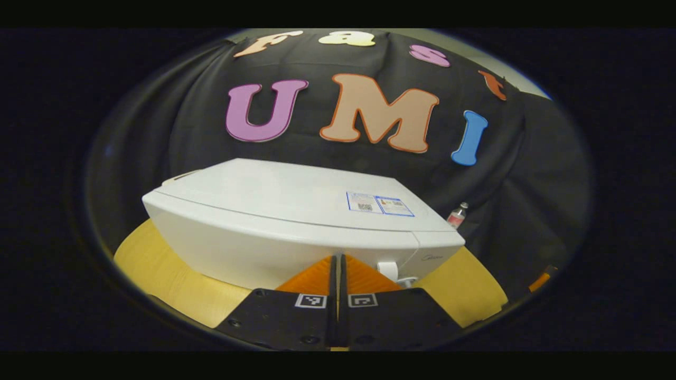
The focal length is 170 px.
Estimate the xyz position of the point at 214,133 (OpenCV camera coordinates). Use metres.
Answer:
(-0.469, -0.256, 0.477)

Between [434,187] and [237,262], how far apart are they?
2.034ft

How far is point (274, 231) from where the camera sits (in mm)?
129

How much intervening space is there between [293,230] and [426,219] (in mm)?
168

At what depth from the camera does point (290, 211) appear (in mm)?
164

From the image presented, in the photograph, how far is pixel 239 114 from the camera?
455 mm

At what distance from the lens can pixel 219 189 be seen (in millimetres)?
173

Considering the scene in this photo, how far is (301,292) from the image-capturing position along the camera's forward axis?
0.080 metres

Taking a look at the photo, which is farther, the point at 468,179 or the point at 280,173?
the point at 468,179

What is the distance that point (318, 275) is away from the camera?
10.2cm

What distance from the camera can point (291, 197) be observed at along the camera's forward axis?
19.4 centimetres

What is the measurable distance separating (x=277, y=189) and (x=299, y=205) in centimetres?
5.1

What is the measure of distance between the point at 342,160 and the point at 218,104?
0.545m

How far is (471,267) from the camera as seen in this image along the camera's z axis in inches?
15.16

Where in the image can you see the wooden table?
[153,264]

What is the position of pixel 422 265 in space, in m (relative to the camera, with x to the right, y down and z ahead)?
(0.106, 0.104, 0.174)

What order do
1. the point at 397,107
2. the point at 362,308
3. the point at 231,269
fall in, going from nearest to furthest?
the point at 362,308 → the point at 231,269 → the point at 397,107

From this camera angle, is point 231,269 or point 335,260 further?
point 231,269

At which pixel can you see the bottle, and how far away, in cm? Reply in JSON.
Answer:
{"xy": [457, 215], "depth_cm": 51.1}

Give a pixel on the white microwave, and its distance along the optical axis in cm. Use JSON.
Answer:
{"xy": [296, 211], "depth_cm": 16.7}
